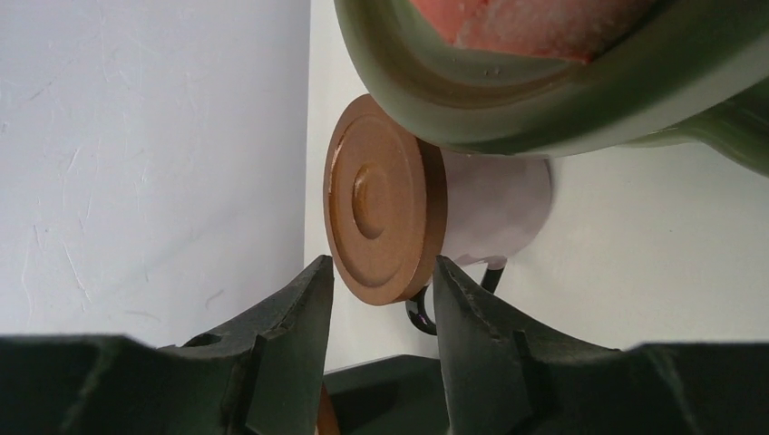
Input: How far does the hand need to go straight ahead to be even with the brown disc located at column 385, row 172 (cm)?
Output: roughly 5.5 cm
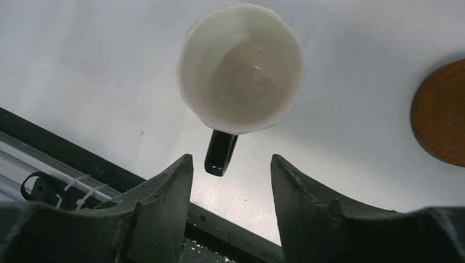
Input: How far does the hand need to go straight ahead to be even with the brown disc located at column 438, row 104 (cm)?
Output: roughly 9.0 cm
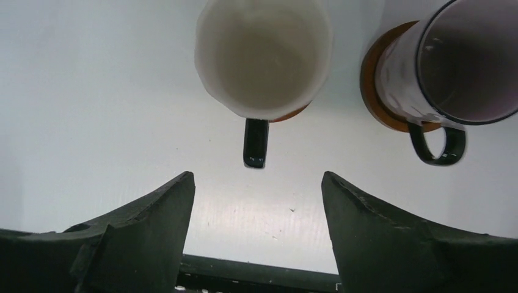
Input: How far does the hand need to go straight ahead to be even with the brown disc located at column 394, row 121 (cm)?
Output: roughly 10.5 cm
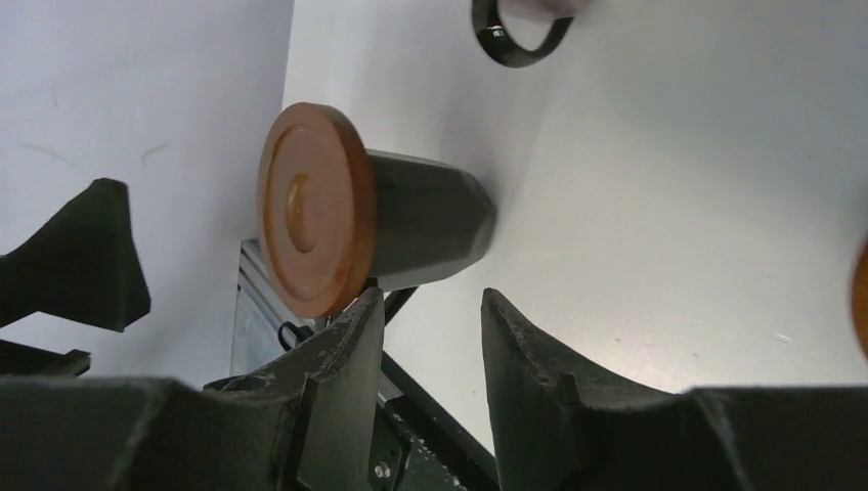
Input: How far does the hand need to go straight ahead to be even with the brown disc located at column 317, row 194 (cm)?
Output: roughly 7.4 cm
